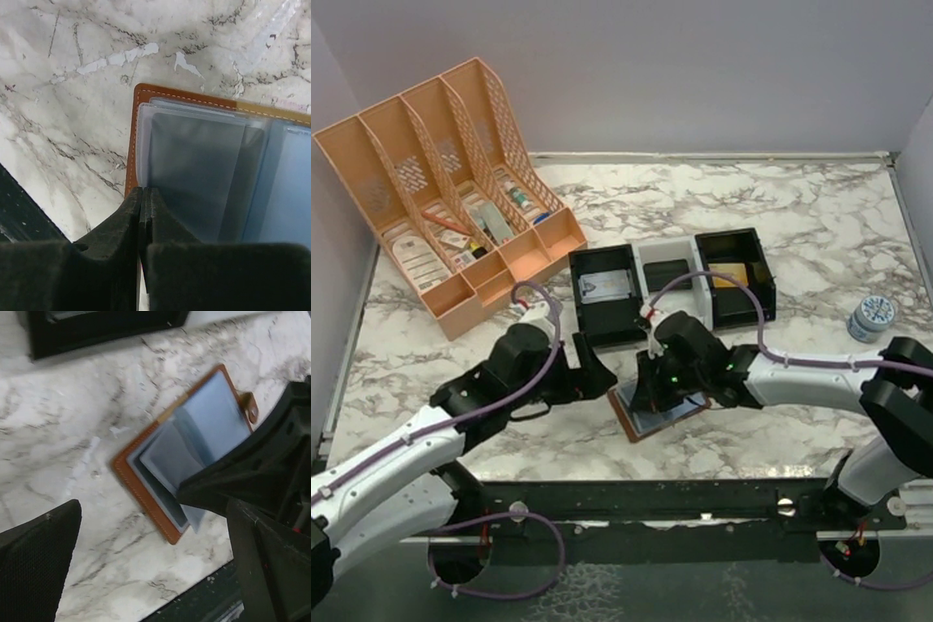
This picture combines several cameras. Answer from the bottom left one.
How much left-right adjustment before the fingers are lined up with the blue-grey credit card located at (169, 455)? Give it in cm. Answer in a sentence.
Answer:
The left-right offset of the blue-grey credit card located at (169, 455) with respect to the end effector is 1.0 cm to the right.
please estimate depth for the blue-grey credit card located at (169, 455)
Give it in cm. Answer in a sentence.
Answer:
As far as I can tell, the blue-grey credit card located at (169, 455) is 25.4 cm from the camera.
